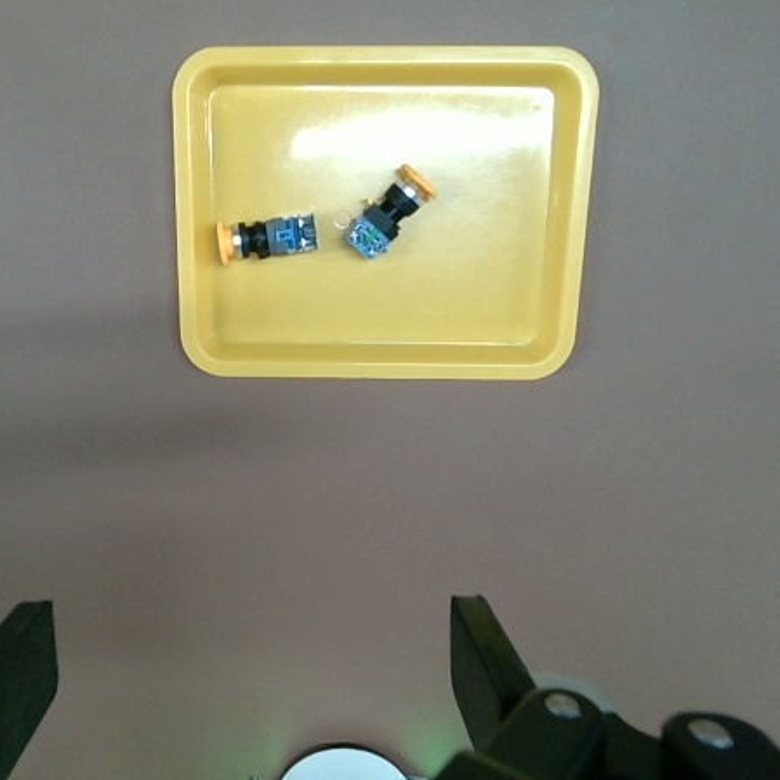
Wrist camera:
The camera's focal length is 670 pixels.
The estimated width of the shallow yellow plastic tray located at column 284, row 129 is 331 mm.
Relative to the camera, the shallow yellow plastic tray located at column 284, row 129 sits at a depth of 558 mm.
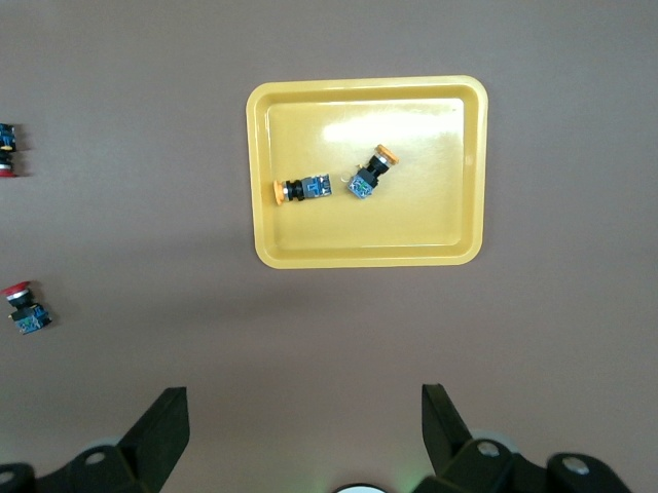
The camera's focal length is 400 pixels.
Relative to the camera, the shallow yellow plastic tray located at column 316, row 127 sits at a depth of 581 mm.
